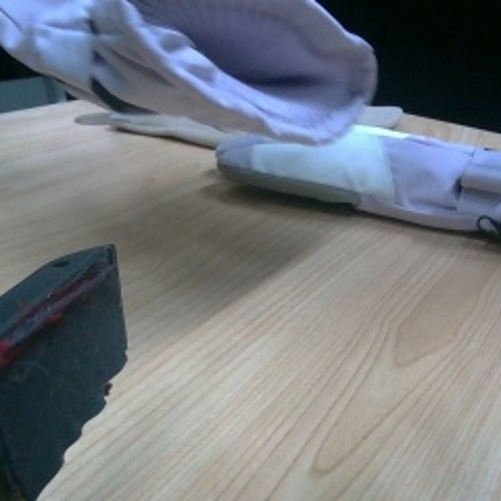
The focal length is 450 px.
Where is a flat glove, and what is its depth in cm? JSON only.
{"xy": [437, 182], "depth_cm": 26.5}
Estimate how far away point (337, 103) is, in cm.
19.9
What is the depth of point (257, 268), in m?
0.24
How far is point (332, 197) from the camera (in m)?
0.29
